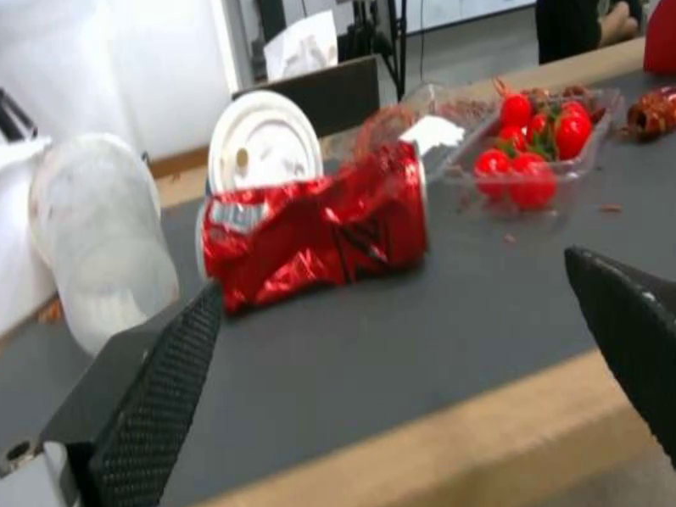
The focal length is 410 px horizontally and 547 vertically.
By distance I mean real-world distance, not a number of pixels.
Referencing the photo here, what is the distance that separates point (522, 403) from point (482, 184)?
0.15 meters

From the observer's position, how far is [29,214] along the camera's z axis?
0.32 meters

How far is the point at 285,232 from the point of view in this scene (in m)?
0.24

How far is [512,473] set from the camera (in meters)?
0.14

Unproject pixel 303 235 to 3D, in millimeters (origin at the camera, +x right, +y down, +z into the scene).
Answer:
(-20, -8, 246)

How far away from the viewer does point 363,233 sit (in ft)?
0.79

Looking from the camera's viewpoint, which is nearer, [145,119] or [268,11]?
[145,119]

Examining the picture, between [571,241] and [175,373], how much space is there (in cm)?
23.2

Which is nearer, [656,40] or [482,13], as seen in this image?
[656,40]

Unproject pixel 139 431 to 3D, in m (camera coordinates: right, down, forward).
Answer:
(-0.038, 0.026, 0.080)

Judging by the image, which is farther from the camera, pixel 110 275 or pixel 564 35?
pixel 564 35

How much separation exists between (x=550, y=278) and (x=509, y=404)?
84 millimetres

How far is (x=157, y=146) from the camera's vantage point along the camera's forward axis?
692 mm

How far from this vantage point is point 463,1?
2505mm

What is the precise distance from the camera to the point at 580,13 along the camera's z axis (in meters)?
1.71

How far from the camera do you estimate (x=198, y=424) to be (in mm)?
190

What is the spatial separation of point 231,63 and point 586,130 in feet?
1.88

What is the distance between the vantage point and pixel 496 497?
14.2cm

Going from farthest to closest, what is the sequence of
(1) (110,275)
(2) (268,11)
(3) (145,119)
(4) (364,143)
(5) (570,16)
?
(5) (570,16), (2) (268,11), (3) (145,119), (4) (364,143), (1) (110,275)

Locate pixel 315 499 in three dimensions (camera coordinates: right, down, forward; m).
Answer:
(-0.008, 0.064, 0.145)

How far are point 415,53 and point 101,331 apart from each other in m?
2.74

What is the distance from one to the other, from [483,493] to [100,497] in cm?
11.9

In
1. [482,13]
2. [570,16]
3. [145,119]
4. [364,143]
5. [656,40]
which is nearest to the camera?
[364,143]
